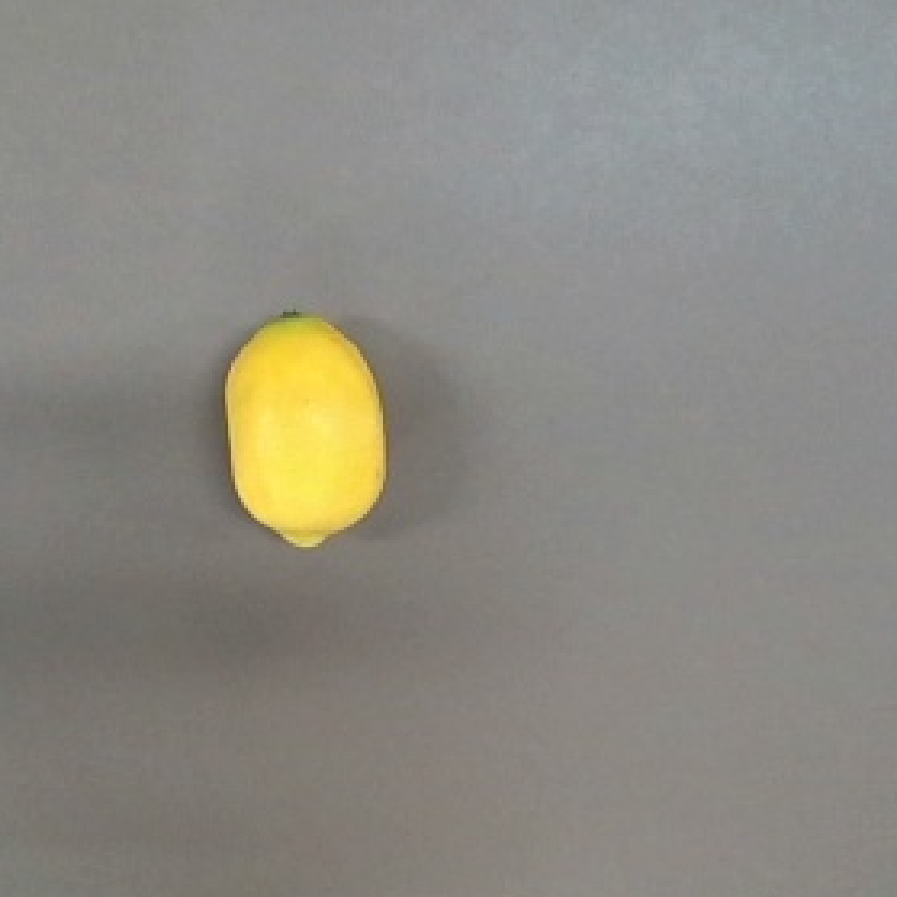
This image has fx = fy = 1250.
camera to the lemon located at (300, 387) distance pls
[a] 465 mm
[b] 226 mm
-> a
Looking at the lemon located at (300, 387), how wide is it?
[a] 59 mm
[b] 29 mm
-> a
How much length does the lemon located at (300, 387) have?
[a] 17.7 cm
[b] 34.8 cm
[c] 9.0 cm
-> c
